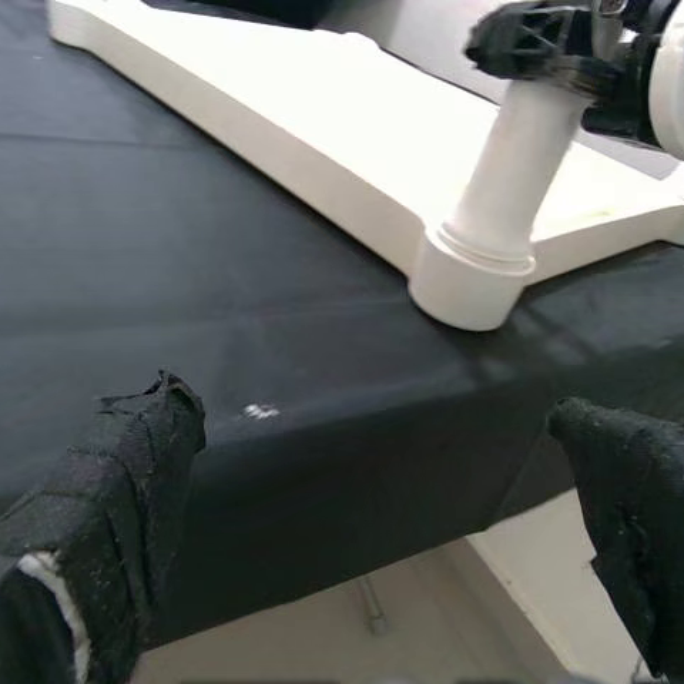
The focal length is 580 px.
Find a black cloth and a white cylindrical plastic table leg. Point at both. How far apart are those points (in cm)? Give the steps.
Black cloth: pixel (79, 245), depth ≈ 22.7 cm
White cylindrical plastic table leg: pixel (475, 260), depth ≈ 24.6 cm
Offset across the image ≈ 16.1 cm
Depth offset = 24.6 − 22.7 = 1.9 cm
Total distance = √(offset across the image² + depth offset²) = √(16.1² + 1.9²) = 16.2 cm
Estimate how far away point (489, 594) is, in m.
0.92
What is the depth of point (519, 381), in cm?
23.5
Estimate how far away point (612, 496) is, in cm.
8.6
